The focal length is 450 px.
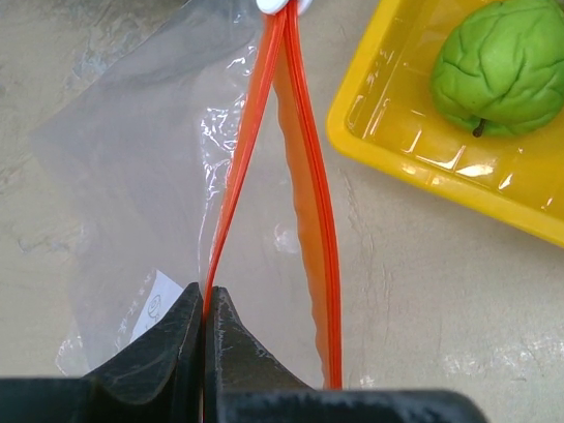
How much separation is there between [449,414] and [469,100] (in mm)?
237

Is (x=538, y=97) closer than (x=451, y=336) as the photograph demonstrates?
Yes

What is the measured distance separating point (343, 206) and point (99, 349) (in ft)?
0.75

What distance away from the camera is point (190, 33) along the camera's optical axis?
0.34 m

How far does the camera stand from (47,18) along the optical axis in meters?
0.37

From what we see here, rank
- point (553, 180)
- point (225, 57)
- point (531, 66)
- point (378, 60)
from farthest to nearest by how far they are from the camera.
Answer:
1. point (225, 57)
2. point (553, 180)
3. point (378, 60)
4. point (531, 66)

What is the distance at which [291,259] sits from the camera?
0.32 m

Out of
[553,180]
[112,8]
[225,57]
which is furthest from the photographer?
[112,8]

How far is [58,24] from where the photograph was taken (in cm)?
36.3

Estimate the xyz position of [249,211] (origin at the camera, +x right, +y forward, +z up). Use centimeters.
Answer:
(-2.5, 32.5, 0.0)

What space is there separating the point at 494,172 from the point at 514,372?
4.88 inches

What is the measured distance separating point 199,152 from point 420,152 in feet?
0.51

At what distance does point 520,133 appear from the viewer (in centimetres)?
26.1

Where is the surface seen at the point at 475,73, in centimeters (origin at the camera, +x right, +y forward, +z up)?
(9.5, 23.4, 6.8)

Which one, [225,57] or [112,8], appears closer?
[225,57]

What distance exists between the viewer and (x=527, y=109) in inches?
9.43

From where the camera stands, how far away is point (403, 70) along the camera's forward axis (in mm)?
301

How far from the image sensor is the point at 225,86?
329 millimetres

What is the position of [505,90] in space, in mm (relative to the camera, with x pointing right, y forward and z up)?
(108, 232, 59)

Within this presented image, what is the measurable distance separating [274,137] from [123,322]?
0.19m

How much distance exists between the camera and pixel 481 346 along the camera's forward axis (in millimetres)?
293

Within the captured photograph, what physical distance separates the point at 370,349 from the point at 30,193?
0.30 metres

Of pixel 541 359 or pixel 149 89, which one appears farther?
pixel 149 89
